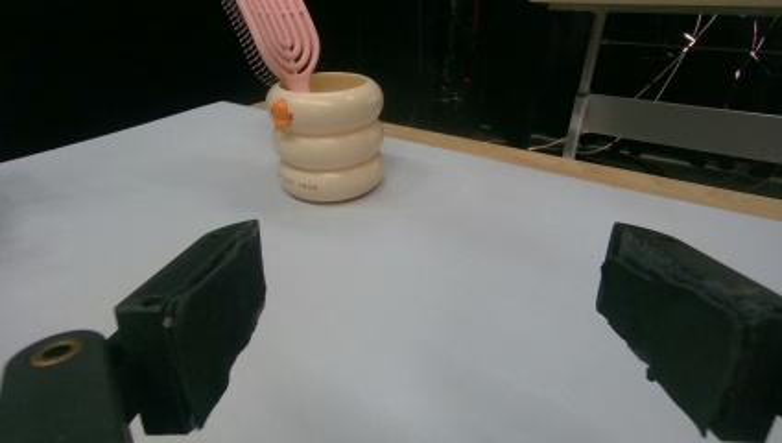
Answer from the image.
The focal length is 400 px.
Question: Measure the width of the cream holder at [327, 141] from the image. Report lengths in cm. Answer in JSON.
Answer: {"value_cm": 9.5}

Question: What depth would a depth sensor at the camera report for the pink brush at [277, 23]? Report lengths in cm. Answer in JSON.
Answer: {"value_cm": 33.8}

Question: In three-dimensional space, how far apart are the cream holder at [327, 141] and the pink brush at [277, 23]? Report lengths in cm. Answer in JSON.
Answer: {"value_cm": 11.0}

